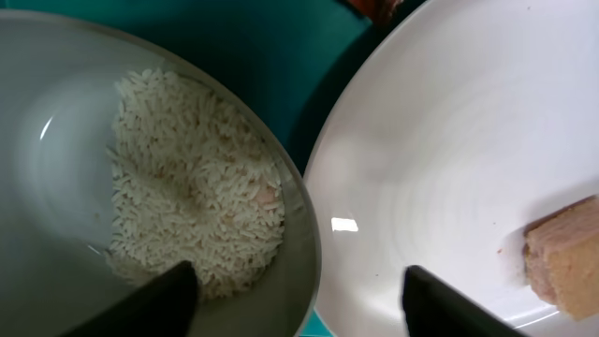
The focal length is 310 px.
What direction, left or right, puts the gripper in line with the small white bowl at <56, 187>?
left
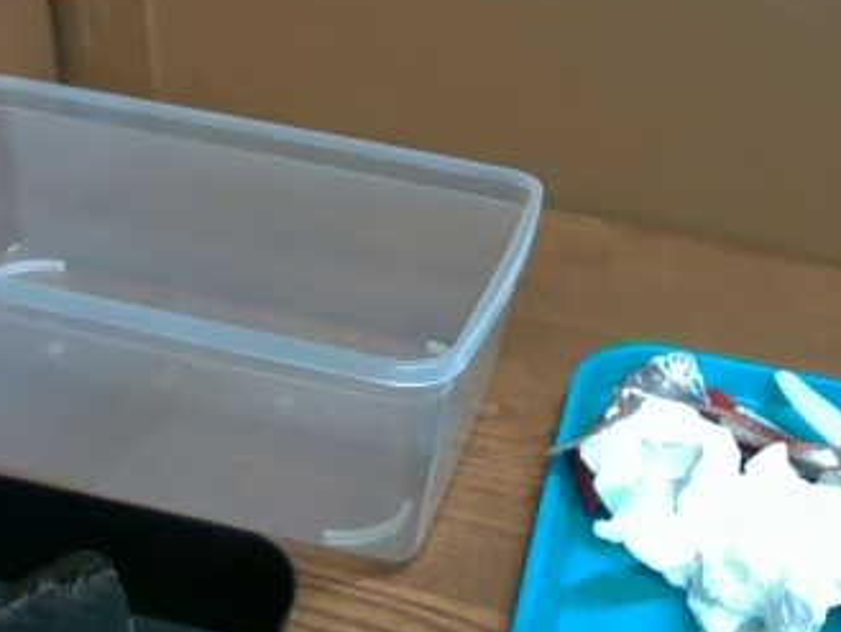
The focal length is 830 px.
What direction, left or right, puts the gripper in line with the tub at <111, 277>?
left
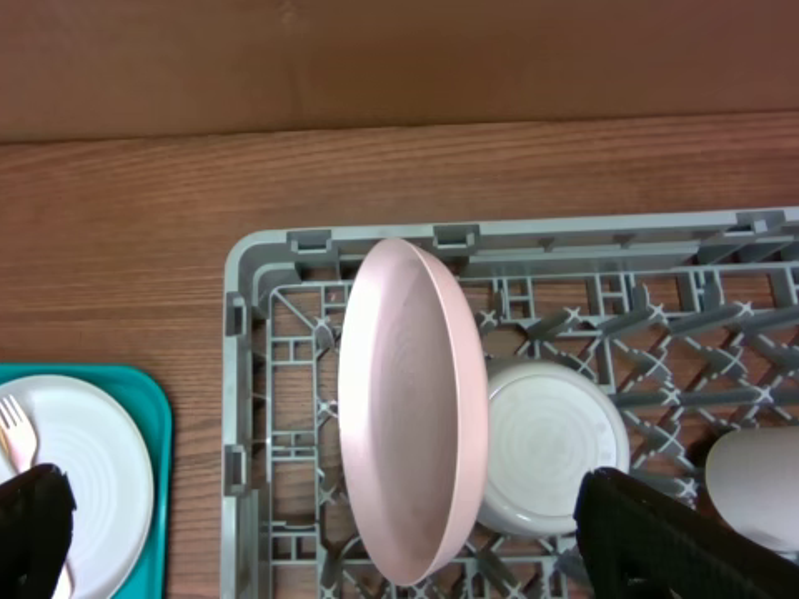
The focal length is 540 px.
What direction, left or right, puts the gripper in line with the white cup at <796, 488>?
right
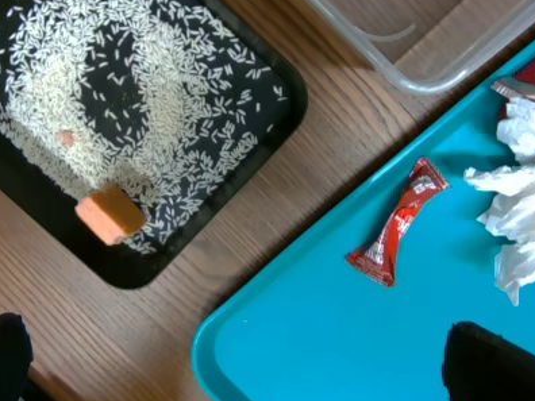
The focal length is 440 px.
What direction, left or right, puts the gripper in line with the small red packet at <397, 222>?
right
